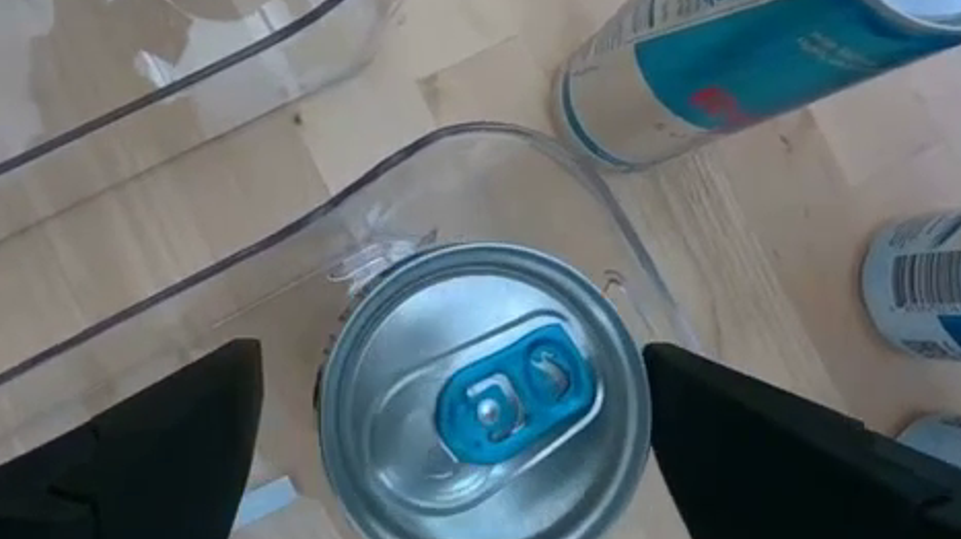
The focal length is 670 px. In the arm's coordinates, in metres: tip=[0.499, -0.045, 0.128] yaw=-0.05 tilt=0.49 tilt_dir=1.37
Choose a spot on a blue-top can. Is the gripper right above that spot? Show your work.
Blue-top can: at (488, 410)
Where the gripper would land: (453, 357)
Error right in the picture ~ 0.003 m
Error up in the picture ~ -0.007 m
Picture right, in the arm's axes = (cos(yaw), sin(yaw)) = (cos(-0.05), sin(-0.05)) = (0.999, -0.050)
Picture up, in the arm's axes = (-sin(yaw), cos(yaw)) = (0.050, 0.999)
Move = error right * picture right + error up * picture up = 0.003 * (0.999, -0.050) + (-0.007) * (0.050, 0.999) = (0.003, -0.007) m
New position = tip + move = (0.499, -0.045) + (0.003, -0.007) = (0.502, -0.052) m
Distance to move = sqrt(0.003**2 + (-0.007)**2) = 0.008 m
Lined up (within 0.02 m)? 0.008 < 0.02, so yes
